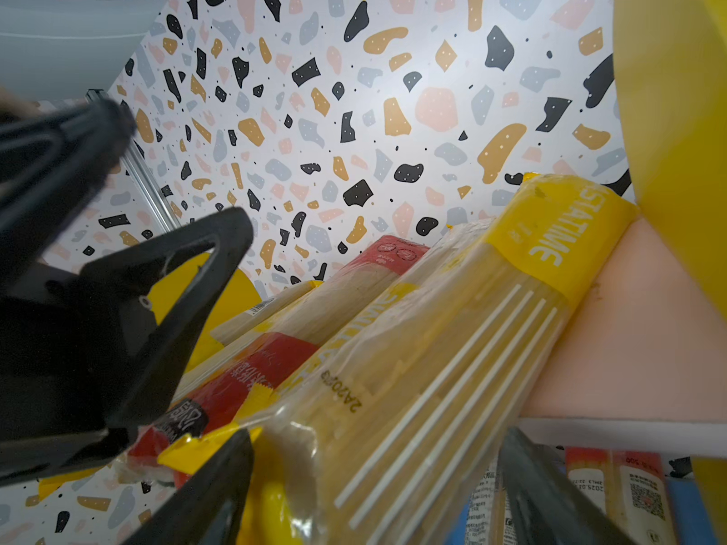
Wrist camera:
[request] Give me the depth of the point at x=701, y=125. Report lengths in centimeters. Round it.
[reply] The estimated depth of the point at x=701, y=125 from the camera is 9 centimeters.
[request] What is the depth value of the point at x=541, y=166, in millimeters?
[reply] The distance from the camera to the point at x=541, y=166 is 368 millimeters.
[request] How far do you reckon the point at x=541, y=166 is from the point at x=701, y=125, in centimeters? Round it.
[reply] Measured point to point, the point at x=541, y=166 and the point at x=701, y=125 are 31 centimeters apart.
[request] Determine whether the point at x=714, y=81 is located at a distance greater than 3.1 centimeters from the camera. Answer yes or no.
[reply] Yes.
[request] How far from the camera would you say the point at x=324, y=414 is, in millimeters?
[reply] The point at x=324, y=414 appears at a camera distance of 92 millimeters.
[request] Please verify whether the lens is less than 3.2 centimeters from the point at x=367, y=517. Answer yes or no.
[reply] No.
